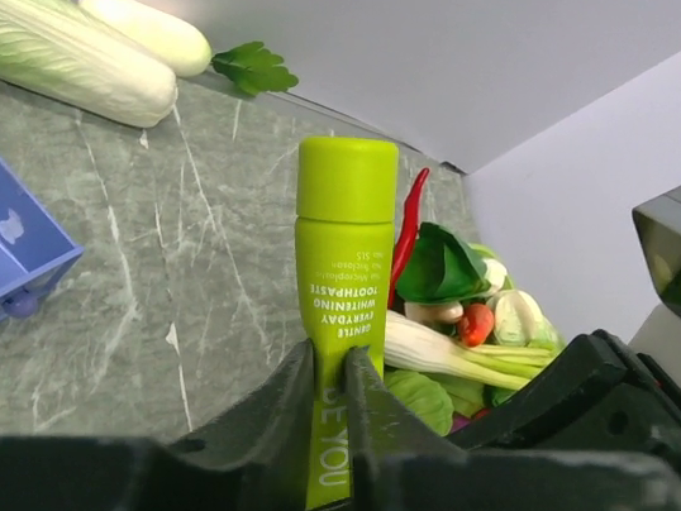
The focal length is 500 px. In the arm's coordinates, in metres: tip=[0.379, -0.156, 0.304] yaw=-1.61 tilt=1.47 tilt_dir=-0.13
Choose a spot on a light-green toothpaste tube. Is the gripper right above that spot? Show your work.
Light-green toothpaste tube: pixel (347, 175)
Spot straight below the gripper: (333, 356)
Error right in the picture ≈ -0.025 m (measured parallel to the ground, though from here the point appears right of the landing spot)
Error up in the picture ≈ 0.033 m
Picture right, in the arm's axes = (cos(yaw), sin(yaw)) = (cos(-1.61), sin(-1.61)) = (-0.039, -0.999)
Picture up, in the arm's axes = (-sin(yaw), cos(yaw)) = (0.999, -0.039)
Move = error right × picture right + error up × picture up = -0.025 × (-0.039, -0.999) + 0.033 × (0.999, -0.039) = (0.034, 0.024) m
Target = tip + move = (0.379, -0.156) + (0.034, 0.024) = (0.413, -0.132) m
Length of the move = √(0.034² + 0.024²) = 0.042 m
Lined up (within 0.02 m)? 0.042 ≥ 0.02, so no
